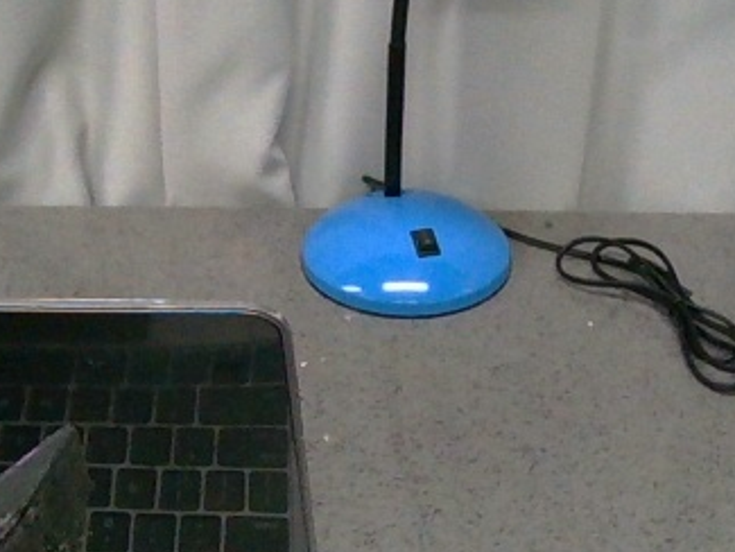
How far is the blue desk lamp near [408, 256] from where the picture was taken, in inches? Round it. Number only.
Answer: 22
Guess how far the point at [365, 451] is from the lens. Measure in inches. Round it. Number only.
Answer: 18
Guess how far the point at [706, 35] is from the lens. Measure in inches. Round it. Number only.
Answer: 24
